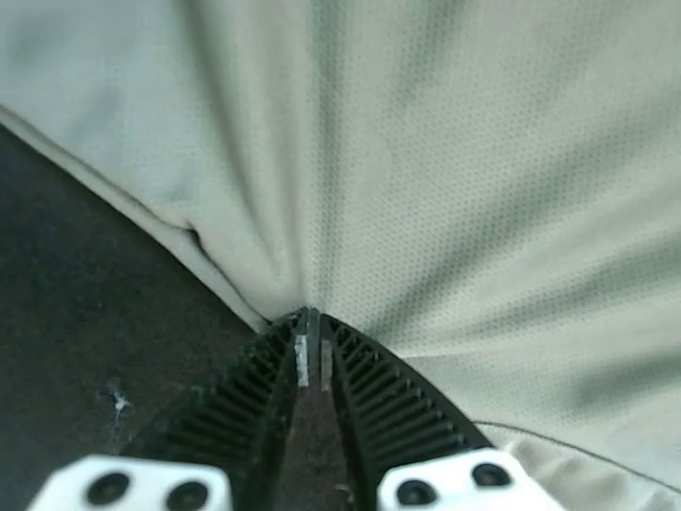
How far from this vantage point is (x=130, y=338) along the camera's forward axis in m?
0.131

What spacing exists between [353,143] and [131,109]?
2.45 inches

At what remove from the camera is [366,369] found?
0.396 feet

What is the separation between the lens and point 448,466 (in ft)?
0.283

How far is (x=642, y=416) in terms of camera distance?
15.6 centimetres

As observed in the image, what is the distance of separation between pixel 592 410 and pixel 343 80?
12.9cm

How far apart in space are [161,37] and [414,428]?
0.118 m

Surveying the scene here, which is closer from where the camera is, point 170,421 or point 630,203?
point 170,421

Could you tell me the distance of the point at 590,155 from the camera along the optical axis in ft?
0.465

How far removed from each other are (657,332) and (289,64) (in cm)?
13.8

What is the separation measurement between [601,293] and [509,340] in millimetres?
32

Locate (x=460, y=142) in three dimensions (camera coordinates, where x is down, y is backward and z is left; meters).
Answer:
(-0.033, -0.139, -0.030)

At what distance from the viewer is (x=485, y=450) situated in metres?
0.091

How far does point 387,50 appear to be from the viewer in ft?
0.429

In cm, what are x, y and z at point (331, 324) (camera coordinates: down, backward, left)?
(2.0, -14.0, 0.7)

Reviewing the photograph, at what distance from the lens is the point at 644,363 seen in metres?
0.154

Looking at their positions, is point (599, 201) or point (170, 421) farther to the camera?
point (599, 201)

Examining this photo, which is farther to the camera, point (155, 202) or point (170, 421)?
point (155, 202)

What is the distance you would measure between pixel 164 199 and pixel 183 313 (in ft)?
0.106

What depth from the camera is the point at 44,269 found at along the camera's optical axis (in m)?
0.126

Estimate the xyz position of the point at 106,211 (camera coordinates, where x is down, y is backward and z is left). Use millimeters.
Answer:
(-12, -130, 67)
